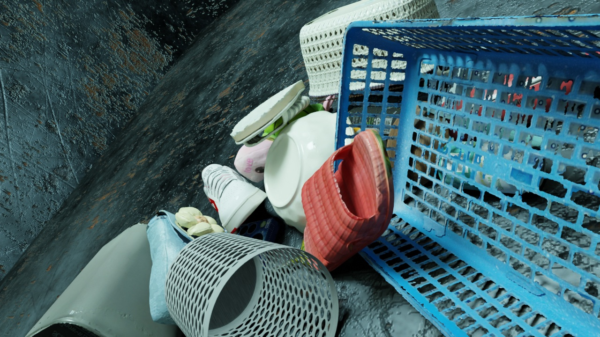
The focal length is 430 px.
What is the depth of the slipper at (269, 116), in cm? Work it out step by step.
Edges: (231, 136), (304, 85)
True size parallel to the image plane: about 15.0 cm
Size in the image = sqrt((304 - 231)^2 + (136 - 85)^2) = 89 px
Depth = focal length * true size / size in the image = 430 * 15.0 / 89 = 72.5 cm
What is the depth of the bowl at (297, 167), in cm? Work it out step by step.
Edges: (329, 111), (286, 223)
True size parallel to the image plane: about 17.7 cm
Size in the image = sqrt((329 - 286)^2 + (223 - 111)^2) = 120 px
Depth = focal length * true size / size in the image = 430 * 17.7 / 120 = 63.4 cm
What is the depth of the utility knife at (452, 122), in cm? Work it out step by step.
Edges: (414, 120), (550, 125)
True size parallel to the image plane: about 15.6 cm
Size in the image = sqrt((550 - 414)^2 + (125 - 120)^2) = 136 px
Depth = focal length * true size / size in the image = 430 * 15.6 / 136 = 49.3 cm
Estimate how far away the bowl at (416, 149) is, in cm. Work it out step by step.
Edges: (392, 129), (440, 178)
True size parallel to the image plane: about 8.9 cm
Size in the image = sqrt((440 - 392)^2 + (178 - 129)^2) = 69 px
Depth = focal length * true size / size in the image = 430 * 8.9 / 69 = 55.5 cm
